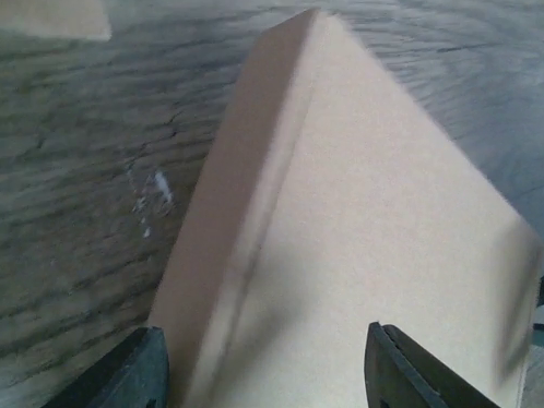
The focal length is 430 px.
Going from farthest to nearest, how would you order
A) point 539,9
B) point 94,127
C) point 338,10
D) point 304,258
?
point 539,9 → point 338,10 → point 94,127 → point 304,258

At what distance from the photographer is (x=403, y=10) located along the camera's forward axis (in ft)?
0.780

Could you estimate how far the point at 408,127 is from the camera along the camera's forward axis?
0.508 ft

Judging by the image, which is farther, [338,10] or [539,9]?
[539,9]

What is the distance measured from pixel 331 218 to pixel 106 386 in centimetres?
7.9

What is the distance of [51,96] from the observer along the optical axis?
0.443ft

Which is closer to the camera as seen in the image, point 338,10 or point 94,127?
point 94,127

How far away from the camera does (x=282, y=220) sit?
0.376 ft

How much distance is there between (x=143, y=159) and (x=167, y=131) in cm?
1.4

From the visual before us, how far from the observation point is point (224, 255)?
0.111 meters

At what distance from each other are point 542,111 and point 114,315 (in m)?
0.331

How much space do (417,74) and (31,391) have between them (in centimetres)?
23.2

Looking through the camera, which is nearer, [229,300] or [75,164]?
[229,300]

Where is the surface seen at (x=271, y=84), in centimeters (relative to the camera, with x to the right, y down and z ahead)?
(0.0, -3.5, 12.5)

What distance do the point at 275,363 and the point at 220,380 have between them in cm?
1.7

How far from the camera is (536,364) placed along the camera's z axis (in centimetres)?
29.5

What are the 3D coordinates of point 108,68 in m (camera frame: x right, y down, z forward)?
(-0.057, -0.047, 0.146)

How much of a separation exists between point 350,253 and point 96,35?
0.368 feet

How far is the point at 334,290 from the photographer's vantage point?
126 millimetres

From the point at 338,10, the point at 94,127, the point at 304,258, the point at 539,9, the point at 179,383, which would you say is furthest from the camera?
the point at 539,9

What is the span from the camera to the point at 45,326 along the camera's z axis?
130 mm

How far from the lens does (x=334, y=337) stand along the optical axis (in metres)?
0.126

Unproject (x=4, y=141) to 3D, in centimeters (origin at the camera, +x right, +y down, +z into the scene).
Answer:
(-8.1, -1.9, 12.7)
